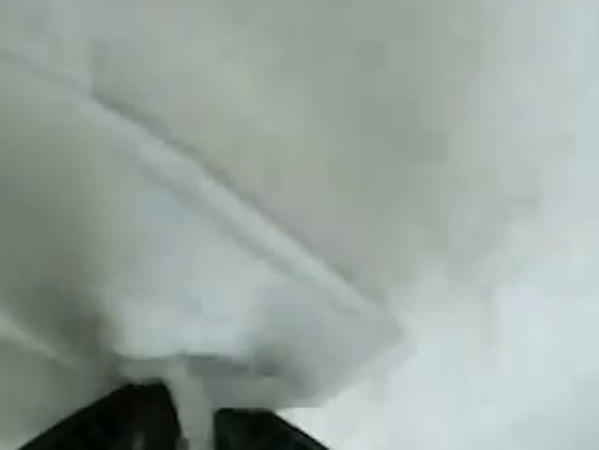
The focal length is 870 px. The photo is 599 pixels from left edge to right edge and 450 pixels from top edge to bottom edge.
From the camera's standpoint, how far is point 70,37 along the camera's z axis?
0.109m

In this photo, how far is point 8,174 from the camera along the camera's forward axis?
114mm

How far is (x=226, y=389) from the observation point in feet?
0.433

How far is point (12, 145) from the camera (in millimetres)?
111

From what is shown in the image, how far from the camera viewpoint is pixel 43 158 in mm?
112

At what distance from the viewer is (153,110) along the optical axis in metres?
0.111

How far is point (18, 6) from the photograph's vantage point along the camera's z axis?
0.106m

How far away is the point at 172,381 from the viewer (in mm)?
130

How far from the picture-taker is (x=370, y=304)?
12.8 centimetres
